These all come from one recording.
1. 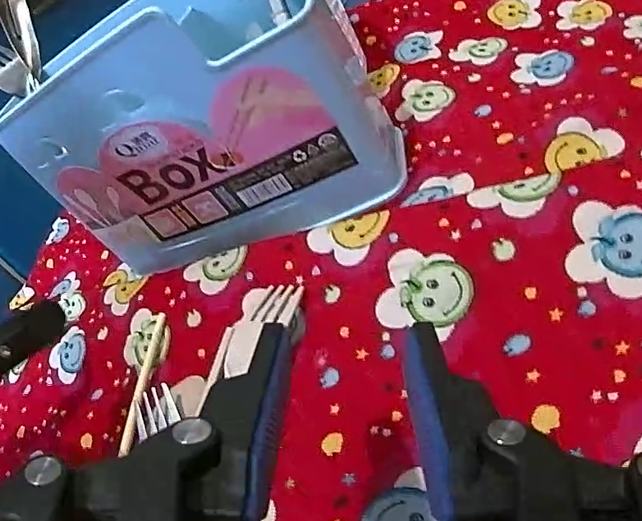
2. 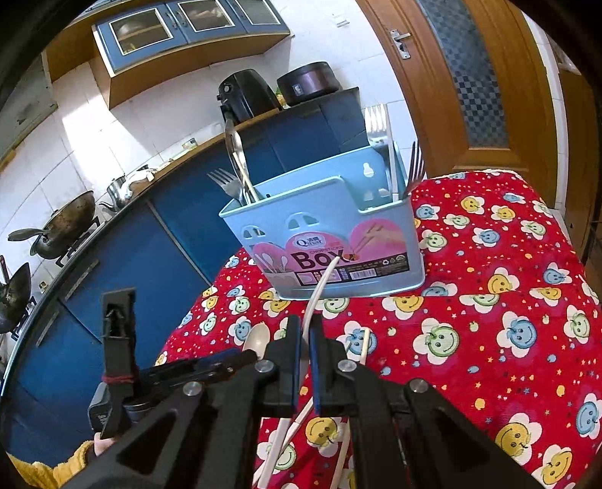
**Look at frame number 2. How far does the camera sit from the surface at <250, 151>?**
About 73.8 cm.

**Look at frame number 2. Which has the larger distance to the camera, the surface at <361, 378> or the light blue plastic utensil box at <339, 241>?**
I think the light blue plastic utensil box at <339, 241>.

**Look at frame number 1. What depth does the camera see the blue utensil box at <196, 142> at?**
The blue utensil box at <196, 142> sits about 21.7 cm away.

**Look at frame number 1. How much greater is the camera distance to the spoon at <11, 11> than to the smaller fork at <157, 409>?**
Something like 3.4 cm.

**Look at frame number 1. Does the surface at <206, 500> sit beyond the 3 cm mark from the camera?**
yes

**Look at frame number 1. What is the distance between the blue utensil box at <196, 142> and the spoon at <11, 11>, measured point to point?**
My estimate is 18.1 cm.

